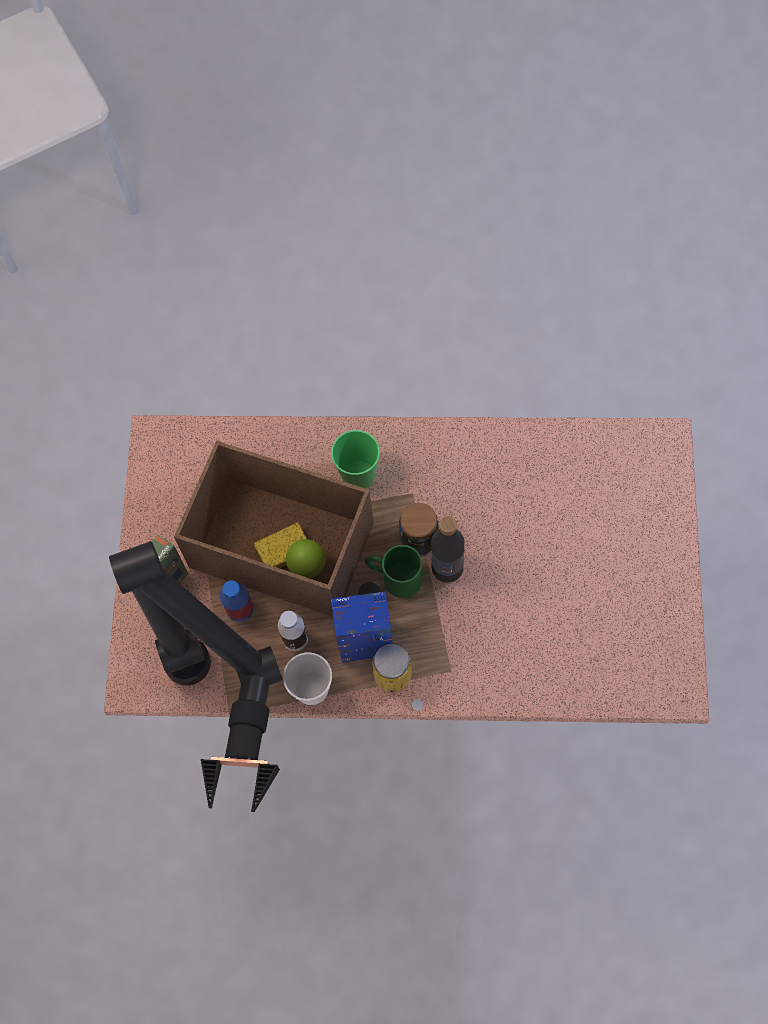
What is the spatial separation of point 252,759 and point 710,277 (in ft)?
7.124

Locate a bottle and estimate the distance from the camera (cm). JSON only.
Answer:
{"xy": [236, 601], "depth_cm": 258.8}

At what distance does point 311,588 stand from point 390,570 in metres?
0.207

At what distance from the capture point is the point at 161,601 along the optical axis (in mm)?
2333

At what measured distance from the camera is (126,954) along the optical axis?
336.4 centimetres

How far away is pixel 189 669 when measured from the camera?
2604 mm

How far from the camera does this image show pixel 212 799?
2.427m

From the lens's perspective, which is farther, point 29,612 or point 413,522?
point 29,612

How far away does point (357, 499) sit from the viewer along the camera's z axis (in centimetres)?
262.6

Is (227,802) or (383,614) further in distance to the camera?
(227,802)

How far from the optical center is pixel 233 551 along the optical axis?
8.940ft

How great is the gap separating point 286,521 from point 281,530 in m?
0.044

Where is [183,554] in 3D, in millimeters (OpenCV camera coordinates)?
(-370, 79, 2646)

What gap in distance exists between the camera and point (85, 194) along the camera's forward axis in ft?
13.575

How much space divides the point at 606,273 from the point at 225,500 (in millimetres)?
1656

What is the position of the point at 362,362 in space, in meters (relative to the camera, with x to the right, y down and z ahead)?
(-0.059, -0.408, 3.907)

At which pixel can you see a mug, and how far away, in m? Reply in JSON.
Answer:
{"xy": [399, 570], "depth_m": 2.697}

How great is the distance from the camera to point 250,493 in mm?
2767

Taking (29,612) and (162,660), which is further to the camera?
(29,612)
